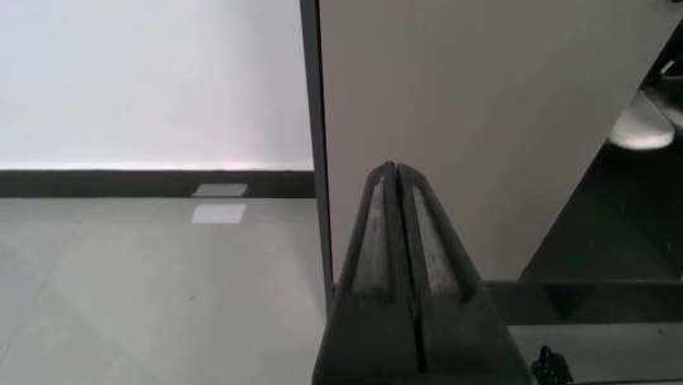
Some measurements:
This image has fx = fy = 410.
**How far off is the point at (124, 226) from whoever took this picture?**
55.7 cm from the camera.

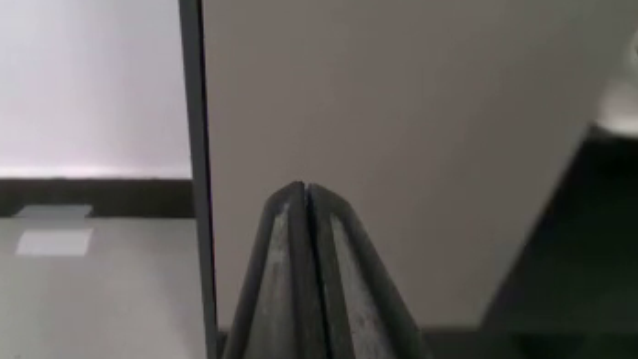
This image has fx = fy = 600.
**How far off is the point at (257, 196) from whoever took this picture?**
29.8 cm from the camera.

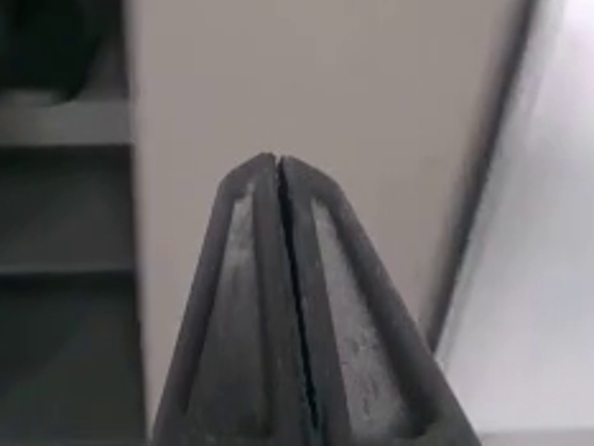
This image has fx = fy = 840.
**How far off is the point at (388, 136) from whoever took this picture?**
42.3 cm from the camera.

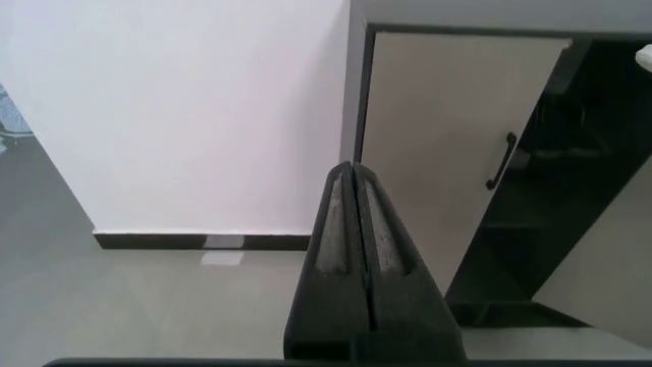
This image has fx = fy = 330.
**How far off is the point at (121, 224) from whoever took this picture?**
72.9 cm from the camera.

